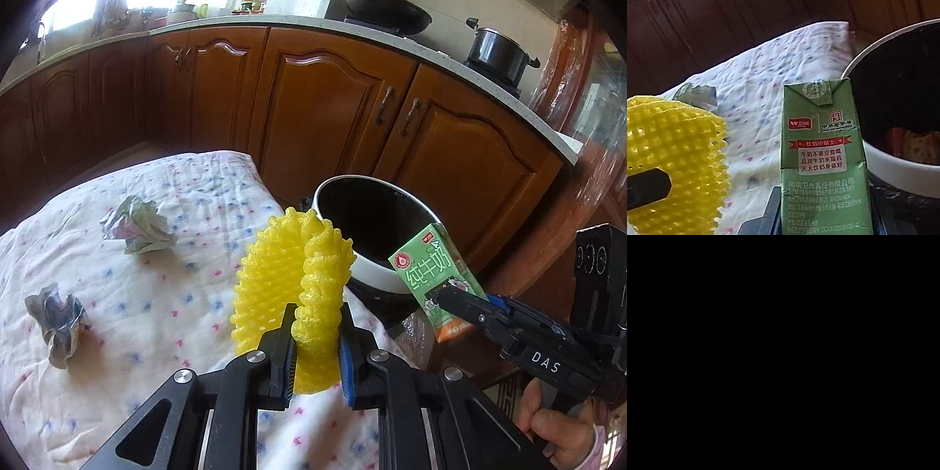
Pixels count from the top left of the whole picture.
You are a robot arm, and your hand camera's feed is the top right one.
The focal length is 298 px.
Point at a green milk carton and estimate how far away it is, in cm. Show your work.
Position in the image: (826, 174)
Opposite edges: (781, 179), (866, 172)
Span in pixels = sqrt((866 - 781)**2 + (179 - 172)**2) = 85 px
Actual span ~ 3.0 cm
Distance from the camera = focal length * actual span / span in pixels = 298 * 3.0 / 85 = 10.5 cm
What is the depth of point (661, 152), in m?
0.149
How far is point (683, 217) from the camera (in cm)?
15.7
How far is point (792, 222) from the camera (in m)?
0.093
